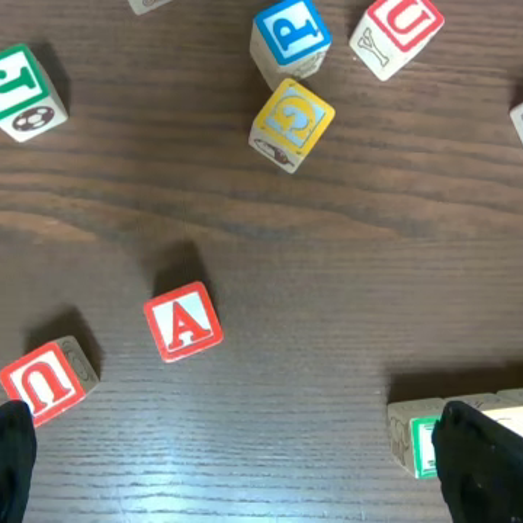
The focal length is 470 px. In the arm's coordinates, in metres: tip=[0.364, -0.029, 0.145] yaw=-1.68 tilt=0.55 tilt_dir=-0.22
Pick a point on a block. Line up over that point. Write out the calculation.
Block: at (182, 320)
Going straight down, the gripper lands at: (209, 354)
Gap right in the image ~ -0.013 m
Gap up in the image ~ 0.019 m
Image right, in the arm's axes = (cos(yaw), sin(yaw)) = (cos(-1.68), sin(-1.68)) = (-0.109, -0.994)
Image up, in the arm's axes = (-sin(yaw), cos(yaw)) = (0.994, -0.109)
Move = gap right * image right + gap up * image up = -0.013 * (-0.109, -0.994) + 0.019 * (0.994, -0.109) = (0.020, 0.011) m
New position = tip + move = (0.364, -0.029) + (0.020, 0.011) = (0.384, -0.018) m
Distance to move = sqrt(0.020**2 + 0.011**2) = 0.023 m
Already lined up (within 0.02 m)? 0.023 >= 0.02, so no
